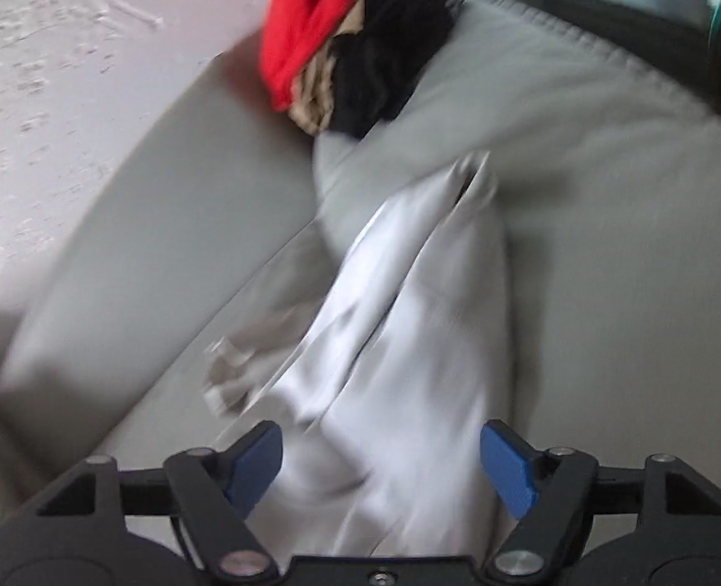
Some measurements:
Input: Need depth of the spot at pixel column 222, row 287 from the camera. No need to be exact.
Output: 64 cm
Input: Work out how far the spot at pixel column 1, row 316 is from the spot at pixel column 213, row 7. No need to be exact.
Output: 76 cm
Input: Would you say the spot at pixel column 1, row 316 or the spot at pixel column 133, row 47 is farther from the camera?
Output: the spot at pixel column 1, row 316
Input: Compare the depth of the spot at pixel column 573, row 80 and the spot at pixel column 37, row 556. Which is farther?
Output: the spot at pixel column 573, row 80
